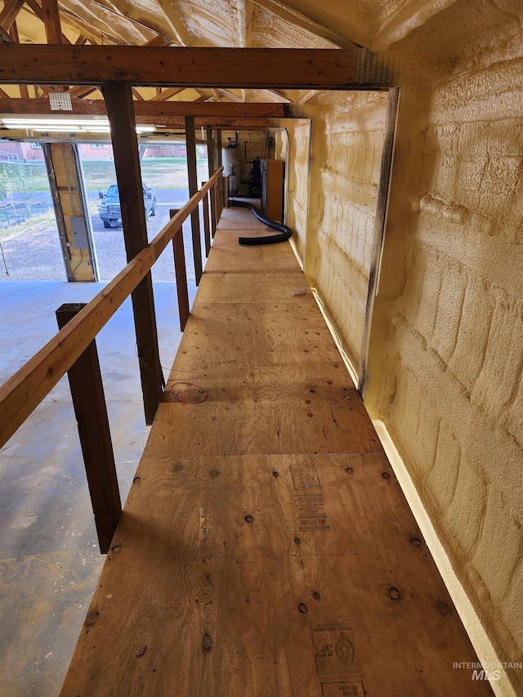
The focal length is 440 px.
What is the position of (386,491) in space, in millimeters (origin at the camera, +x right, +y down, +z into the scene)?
(498, 567, 1733)

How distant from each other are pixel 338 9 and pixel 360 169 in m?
1.38

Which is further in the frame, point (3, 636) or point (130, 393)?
point (130, 393)

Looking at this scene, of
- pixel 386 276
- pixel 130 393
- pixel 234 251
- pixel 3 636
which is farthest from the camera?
pixel 130 393

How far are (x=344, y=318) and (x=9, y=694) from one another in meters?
3.77

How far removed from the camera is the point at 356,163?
3182 millimetres

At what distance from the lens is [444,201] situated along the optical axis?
1694mm

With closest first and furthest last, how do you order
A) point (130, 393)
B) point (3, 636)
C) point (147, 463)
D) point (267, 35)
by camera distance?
point (147, 463)
point (267, 35)
point (3, 636)
point (130, 393)

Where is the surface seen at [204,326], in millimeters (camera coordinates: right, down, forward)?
(-429, -167, 3305)

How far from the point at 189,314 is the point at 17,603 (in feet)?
9.52

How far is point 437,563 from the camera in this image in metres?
1.77

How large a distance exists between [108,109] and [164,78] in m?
0.30

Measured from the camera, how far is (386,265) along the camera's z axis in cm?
218

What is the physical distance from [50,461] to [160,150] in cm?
2739

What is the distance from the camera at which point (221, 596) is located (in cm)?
132

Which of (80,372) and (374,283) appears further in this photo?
(374,283)

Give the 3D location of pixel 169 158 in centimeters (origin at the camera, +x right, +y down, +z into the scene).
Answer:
(-665, -1372, 3162)

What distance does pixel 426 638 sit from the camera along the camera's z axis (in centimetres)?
123

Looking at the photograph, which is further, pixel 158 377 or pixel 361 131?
pixel 361 131

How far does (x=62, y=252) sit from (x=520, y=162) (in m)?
13.7

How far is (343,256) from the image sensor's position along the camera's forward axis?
3.80 m

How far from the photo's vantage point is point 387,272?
2193mm

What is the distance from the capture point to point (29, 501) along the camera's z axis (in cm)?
491
